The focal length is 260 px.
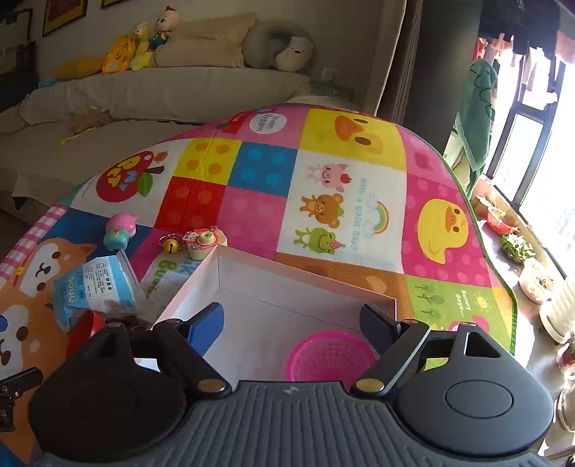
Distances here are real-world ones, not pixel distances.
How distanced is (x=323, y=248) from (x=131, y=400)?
38.0 centimetres

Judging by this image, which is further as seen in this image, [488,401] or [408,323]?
[408,323]

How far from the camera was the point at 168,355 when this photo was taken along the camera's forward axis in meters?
0.068

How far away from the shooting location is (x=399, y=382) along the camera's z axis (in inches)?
2.30

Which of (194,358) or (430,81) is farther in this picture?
(430,81)

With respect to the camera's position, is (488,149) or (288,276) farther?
(488,149)

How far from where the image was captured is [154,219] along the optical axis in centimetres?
39.5

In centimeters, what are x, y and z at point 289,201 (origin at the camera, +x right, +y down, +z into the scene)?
(-0.1, -6.6, 42.9)

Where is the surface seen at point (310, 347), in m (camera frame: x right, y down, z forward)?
(0.019, 0.099, 0.240)

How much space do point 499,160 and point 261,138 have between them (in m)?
3.179

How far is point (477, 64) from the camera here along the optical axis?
2.919 feet

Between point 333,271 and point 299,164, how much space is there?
194mm

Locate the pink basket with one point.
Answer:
[331, 356]

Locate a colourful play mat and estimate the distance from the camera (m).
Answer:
[341, 172], 0.447 m

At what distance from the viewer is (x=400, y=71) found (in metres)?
0.594

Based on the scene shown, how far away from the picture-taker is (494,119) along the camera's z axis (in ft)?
3.223

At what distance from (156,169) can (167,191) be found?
0.184 ft

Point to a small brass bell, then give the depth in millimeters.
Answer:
(170, 245), 343 millimeters

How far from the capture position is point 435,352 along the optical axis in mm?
81

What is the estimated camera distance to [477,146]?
1060mm

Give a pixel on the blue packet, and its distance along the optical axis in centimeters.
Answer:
(95, 287), 22.9 centimeters
